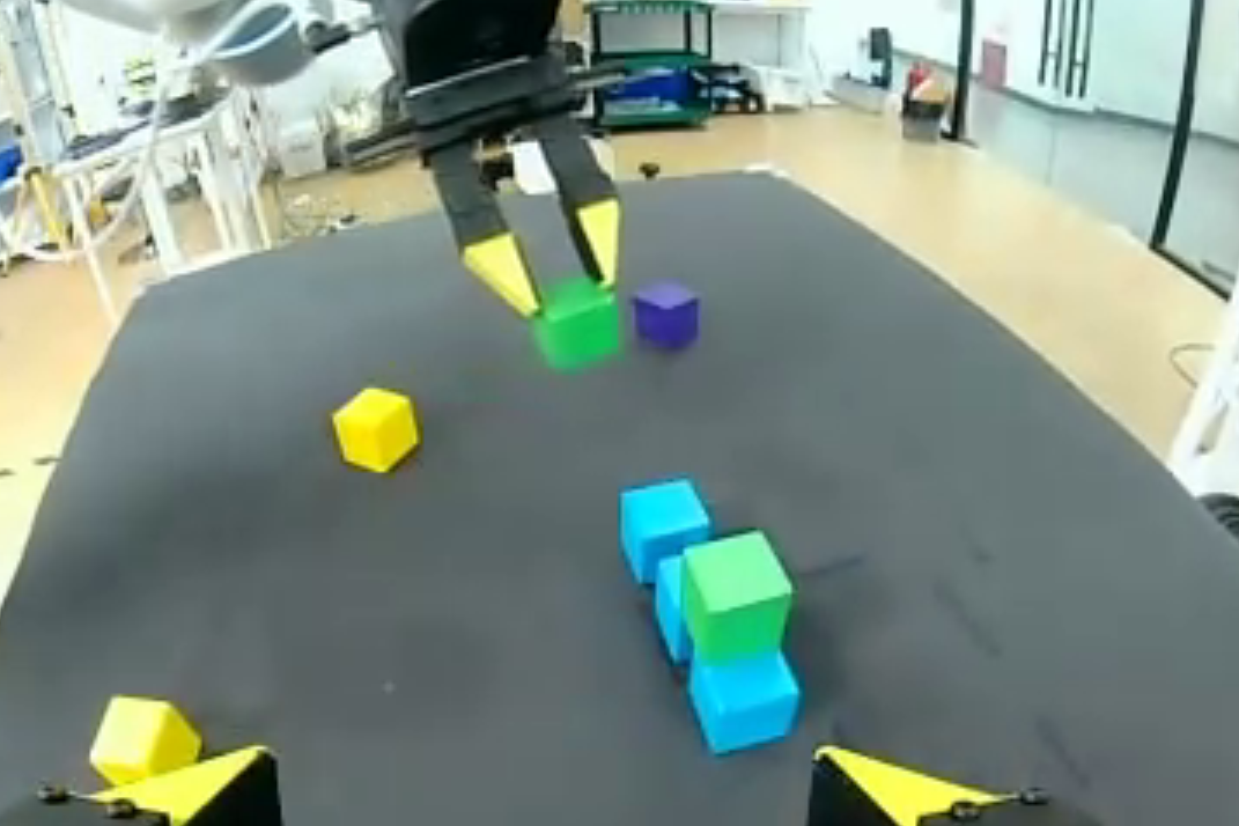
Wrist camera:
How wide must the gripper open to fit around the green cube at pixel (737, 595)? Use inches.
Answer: 1.4 inches.
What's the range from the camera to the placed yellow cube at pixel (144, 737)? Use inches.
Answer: 8.9 inches.
